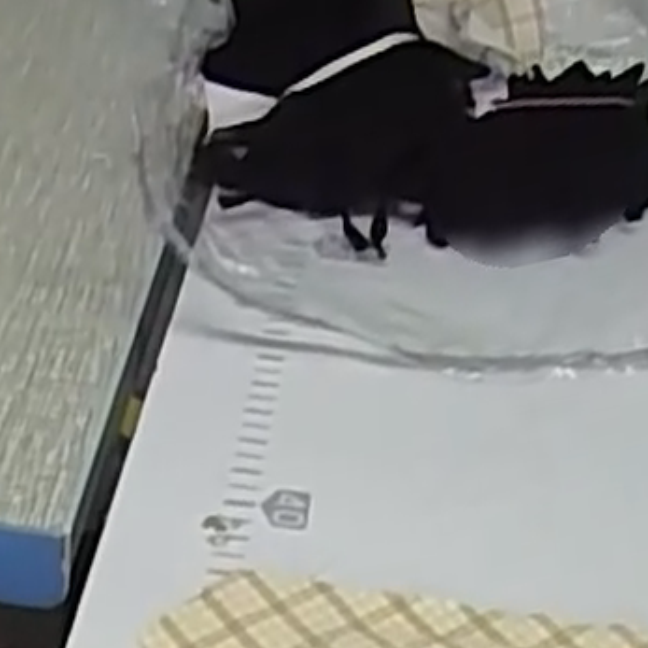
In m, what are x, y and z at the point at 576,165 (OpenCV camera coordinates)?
(0.070, -0.044, 0.384)

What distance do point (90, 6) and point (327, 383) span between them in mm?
209

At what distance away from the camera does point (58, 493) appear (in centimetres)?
29.7

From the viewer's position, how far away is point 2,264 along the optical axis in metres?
0.360

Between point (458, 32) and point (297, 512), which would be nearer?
point (297, 512)

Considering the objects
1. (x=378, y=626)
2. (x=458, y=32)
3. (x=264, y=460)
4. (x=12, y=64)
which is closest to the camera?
(x=378, y=626)

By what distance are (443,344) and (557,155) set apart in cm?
7.8

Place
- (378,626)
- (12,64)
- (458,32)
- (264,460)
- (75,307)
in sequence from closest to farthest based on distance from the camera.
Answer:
(378,626) < (264,460) < (75,307) < (458,32) < (12,64)

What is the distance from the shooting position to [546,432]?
0.321 meters

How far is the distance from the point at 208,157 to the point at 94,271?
49 millimetres

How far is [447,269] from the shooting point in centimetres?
36.6

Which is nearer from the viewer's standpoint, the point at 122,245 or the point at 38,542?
the point at 38,542

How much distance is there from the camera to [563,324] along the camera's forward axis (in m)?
0.348

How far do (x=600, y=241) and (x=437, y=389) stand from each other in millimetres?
77

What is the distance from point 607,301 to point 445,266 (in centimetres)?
4.3

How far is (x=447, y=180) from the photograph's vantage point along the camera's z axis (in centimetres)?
38.2

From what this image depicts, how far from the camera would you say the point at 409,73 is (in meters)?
0.372

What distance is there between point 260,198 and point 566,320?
0.093m

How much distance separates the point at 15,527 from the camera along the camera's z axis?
0.290 metres

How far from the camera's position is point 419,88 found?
37.3cm

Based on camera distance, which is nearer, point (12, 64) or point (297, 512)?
point (297, 512)

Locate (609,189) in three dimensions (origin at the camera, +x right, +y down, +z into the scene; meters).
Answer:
(0.079, -0.037, 0.383)

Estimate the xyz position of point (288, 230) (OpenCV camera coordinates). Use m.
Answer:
(-0.010, -0.026, 0.380)
